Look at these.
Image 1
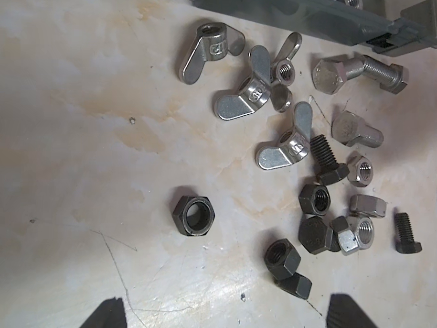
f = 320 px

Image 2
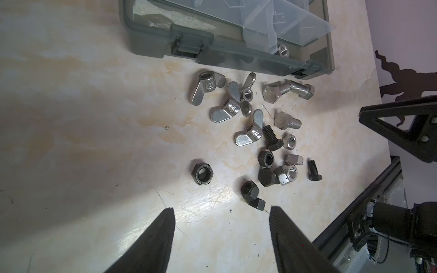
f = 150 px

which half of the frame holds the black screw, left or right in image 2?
Right
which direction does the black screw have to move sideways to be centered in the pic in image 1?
Left
